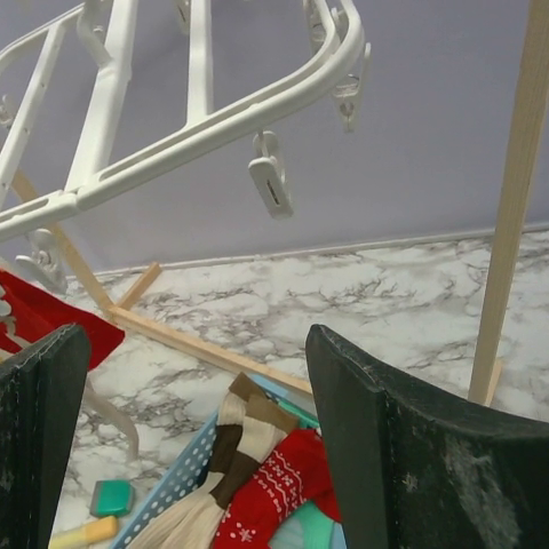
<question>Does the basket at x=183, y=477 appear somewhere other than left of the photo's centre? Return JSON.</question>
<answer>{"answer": "no"}</answer>
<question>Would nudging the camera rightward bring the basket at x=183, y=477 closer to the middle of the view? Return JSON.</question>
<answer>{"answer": "no"}</answer>
